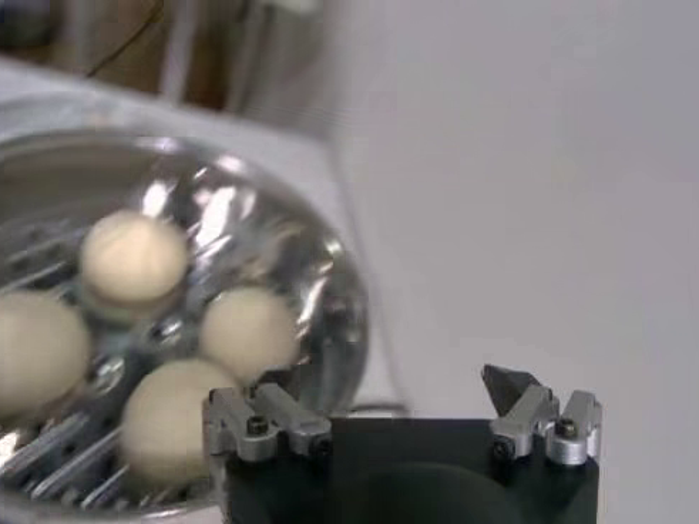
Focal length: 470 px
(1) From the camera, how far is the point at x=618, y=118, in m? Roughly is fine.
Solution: 0.37 m
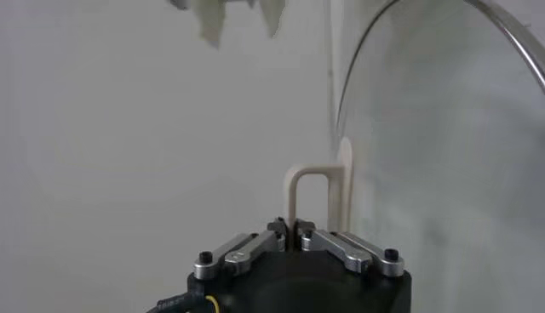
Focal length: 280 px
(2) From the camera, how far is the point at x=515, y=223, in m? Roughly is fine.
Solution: 0.16 m
